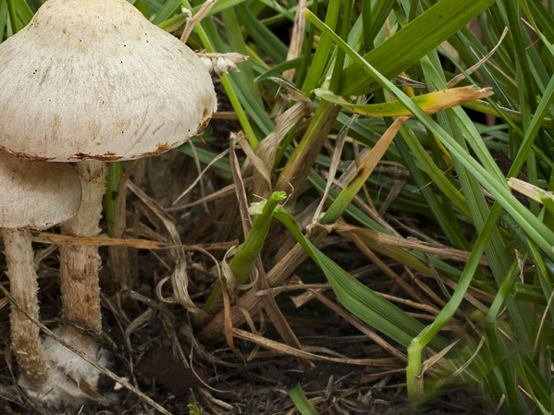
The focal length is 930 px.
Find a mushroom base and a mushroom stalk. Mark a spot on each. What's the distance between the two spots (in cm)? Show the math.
Mushroom base: pixel (67, 372), depth ≈ 18.3 cm
Mushroom stalk: pixel (84, 255), depth ≈ 17.5 cm
Gap across the image ≈ 2.4 cm
Depth gap = 18.3 - 17.5 = 0.8 cm
Straight-line distance = sqrt(gap across the image^2 + depth gap^2) = sqrt(2.4^2 + 0.8^2) = 2.5 cm
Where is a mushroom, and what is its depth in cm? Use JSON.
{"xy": [90, 113], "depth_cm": 13.9}
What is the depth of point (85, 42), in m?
0.14
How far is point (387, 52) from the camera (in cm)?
15.0
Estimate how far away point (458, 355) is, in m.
0.16
